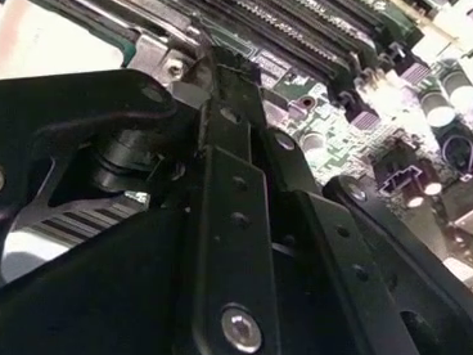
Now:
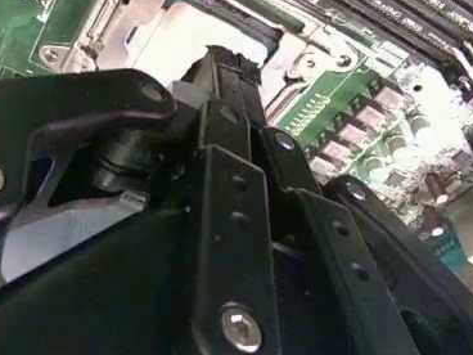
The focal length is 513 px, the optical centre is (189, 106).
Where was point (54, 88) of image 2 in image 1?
on the gripper
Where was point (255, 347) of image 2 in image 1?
on the gripper
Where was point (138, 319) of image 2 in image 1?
on the gripper
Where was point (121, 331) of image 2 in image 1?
on the gripper
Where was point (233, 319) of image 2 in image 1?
on the gripper
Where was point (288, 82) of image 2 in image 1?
hidden
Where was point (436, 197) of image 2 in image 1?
hidden
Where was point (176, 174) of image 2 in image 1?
on the gripper
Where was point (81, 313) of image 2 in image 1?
on the gripper
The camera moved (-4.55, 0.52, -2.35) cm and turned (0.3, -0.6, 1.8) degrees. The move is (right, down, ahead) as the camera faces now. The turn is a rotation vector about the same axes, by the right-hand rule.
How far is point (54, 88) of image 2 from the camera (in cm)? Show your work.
Match in image 1: it moves with the camera, so can't triangulate
Depth ≈ 9.4 cm
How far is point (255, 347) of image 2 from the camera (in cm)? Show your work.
Match in image 1: it moves with the camera, so can't triangulate
Depth ≈ 6.1 cm
